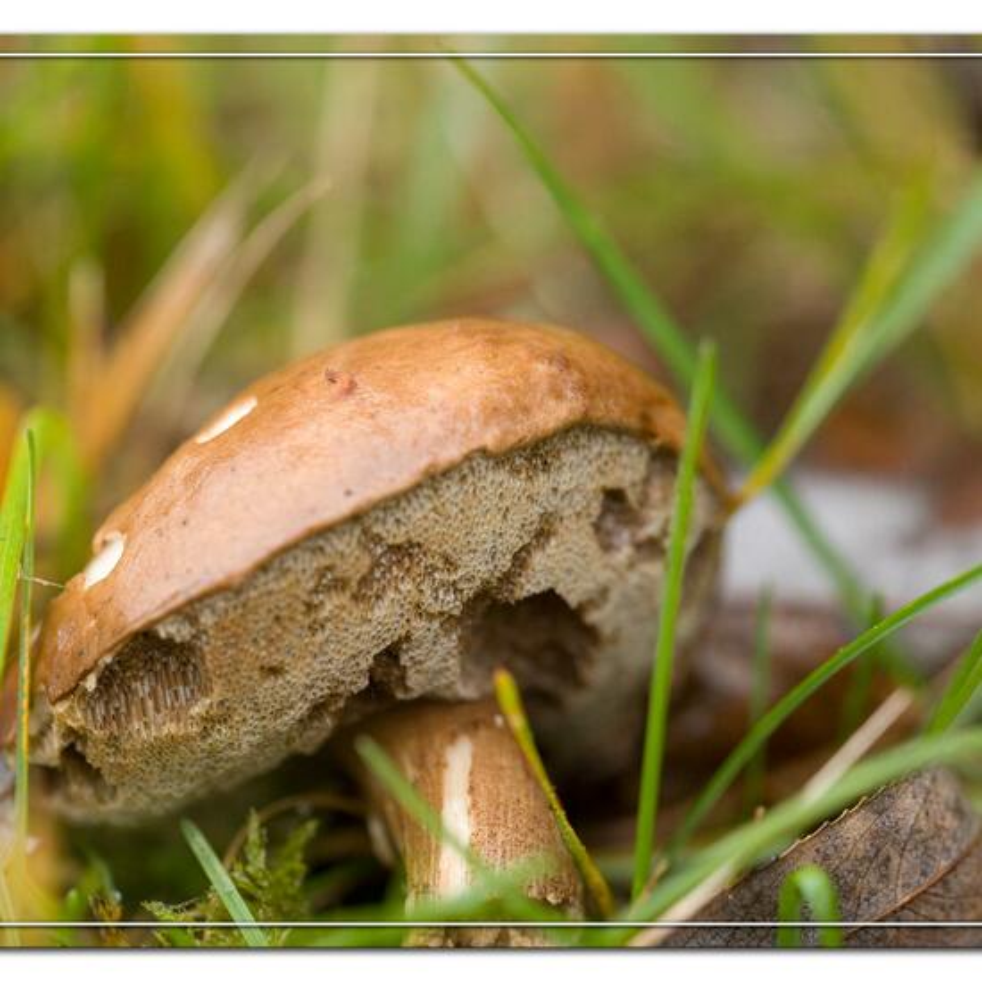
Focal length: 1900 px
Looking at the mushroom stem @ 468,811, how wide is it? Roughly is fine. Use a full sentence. The true width of the mushroom stem @ 468,811 is 0.02 metres.
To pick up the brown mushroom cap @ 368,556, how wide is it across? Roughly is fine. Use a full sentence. The span of the brown mushroom cap @ 368,556 from edge to edge is 0.07 metres.
